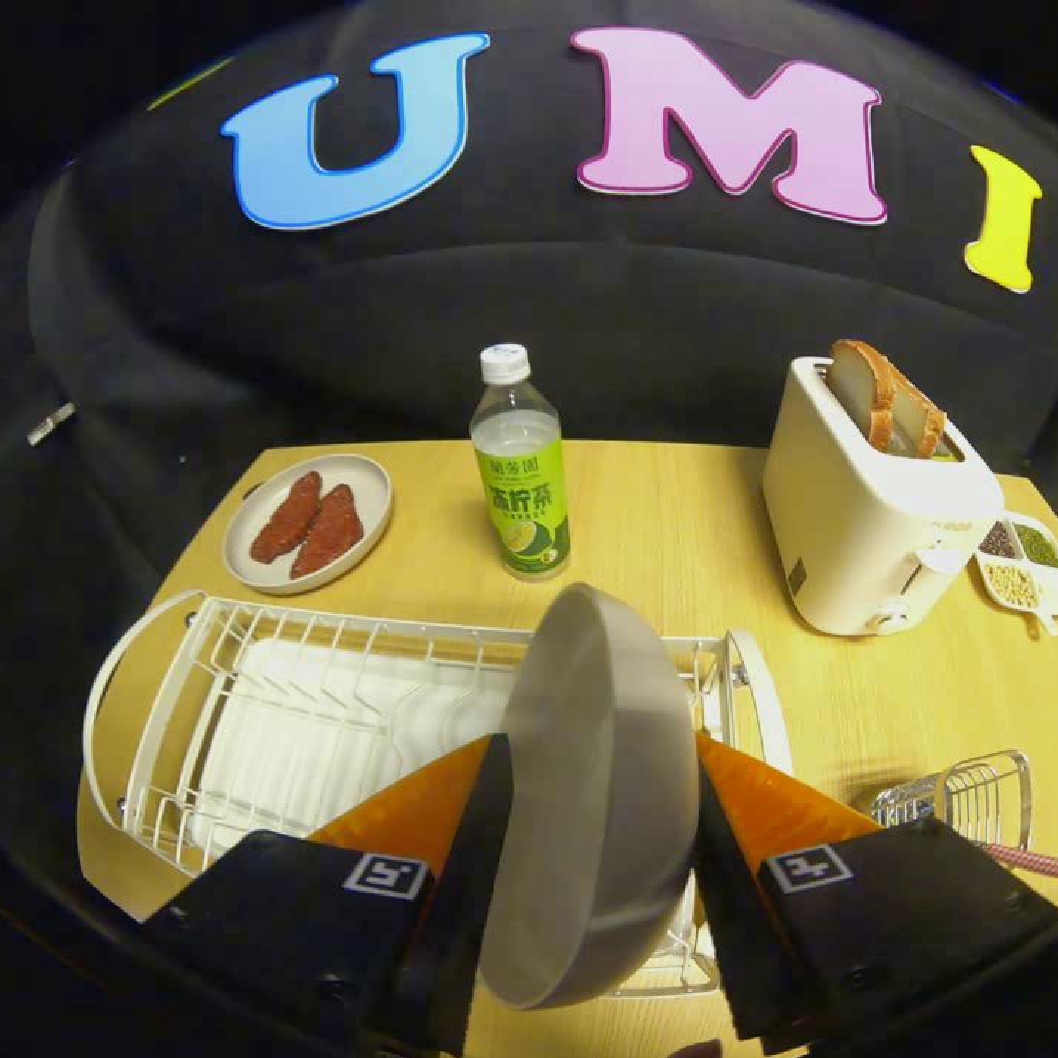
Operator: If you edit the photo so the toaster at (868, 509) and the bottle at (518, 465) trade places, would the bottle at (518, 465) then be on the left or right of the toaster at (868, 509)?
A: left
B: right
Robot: B
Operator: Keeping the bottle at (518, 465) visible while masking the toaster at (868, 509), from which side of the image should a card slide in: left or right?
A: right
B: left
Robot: A
